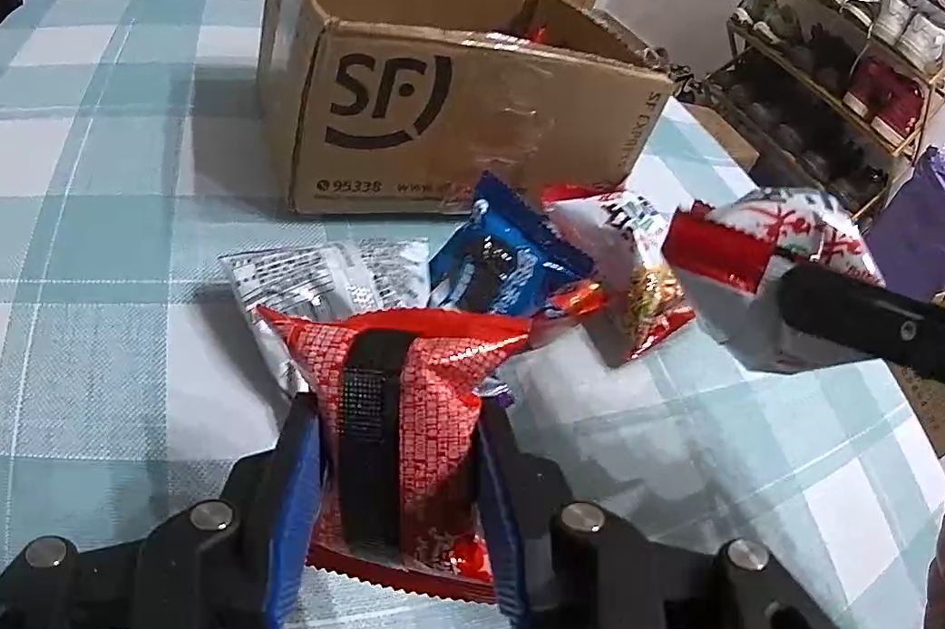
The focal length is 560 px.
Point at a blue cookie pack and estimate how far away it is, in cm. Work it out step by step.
Position in the image: (501, 261)
Edge pixels: (452, 233), (549, 303)
Size in the image = sqrt((549 - 452)^2 + (303 - 233)^2) = 120 px
True size: about 5.6 cm
Distance = focal length * true size / size in the image = 560 * 5.6 / 120 = 26.1 cm
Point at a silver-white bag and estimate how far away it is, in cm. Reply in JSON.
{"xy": [324, 279], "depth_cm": 23.1}
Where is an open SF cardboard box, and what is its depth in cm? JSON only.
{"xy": [460, 107], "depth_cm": 28.5}
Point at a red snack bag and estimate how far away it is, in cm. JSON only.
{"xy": [401, 415], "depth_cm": 10.1}
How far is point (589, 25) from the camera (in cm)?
36.0
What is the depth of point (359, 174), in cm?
29.9
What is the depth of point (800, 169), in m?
1.439
